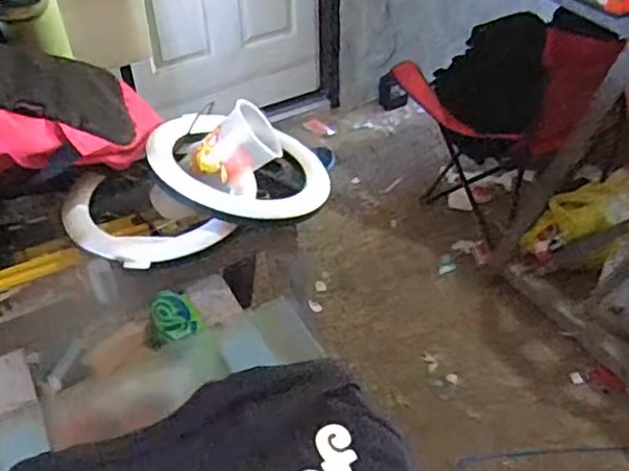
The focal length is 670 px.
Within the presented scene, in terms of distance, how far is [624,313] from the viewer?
178.1 centimetres

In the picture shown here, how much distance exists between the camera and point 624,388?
5.729 feet

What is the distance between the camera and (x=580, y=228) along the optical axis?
2035mm

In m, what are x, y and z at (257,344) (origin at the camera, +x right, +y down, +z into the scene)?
(-0.065, 0.124, 0.759)

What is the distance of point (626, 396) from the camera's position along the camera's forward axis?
5.718 feet

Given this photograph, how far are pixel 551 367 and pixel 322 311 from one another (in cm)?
67.1

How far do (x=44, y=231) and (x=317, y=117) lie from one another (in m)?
2.045

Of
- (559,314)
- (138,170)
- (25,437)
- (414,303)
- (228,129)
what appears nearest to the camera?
(25,437)

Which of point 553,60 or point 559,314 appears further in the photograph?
point 559,314

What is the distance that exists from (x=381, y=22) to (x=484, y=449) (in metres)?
1.737

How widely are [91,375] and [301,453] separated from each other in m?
1.097

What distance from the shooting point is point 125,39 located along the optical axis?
1.231m

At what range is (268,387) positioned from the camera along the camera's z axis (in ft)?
2.241

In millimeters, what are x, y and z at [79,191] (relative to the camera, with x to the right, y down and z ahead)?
(-313, -59, 892)

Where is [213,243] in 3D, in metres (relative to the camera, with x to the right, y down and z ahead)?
(-0.121, 0.009, 0.799)

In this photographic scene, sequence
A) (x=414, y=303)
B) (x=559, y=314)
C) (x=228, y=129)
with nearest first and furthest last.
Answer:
(x=228, y=129)
(x=559, y=314)
(x=414, y=303)

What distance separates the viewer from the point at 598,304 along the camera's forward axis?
1869mm

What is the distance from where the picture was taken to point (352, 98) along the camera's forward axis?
278.1 cm

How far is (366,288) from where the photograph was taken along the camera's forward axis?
7.070 feet

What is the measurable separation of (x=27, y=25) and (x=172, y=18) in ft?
4.861

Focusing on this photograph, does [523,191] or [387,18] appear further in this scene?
[387,18]

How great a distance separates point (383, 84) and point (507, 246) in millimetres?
1023

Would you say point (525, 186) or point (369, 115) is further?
point (369, 115)
